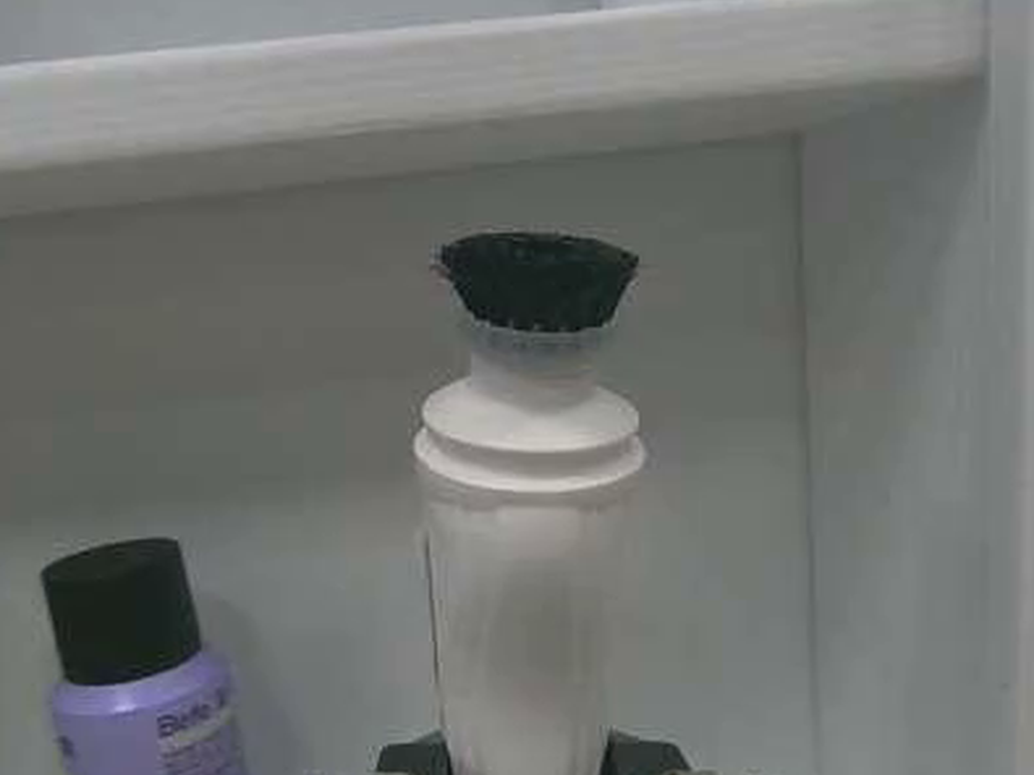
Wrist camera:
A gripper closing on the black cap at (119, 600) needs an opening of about three centimetres.
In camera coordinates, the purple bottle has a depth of twenty-five centimetres.
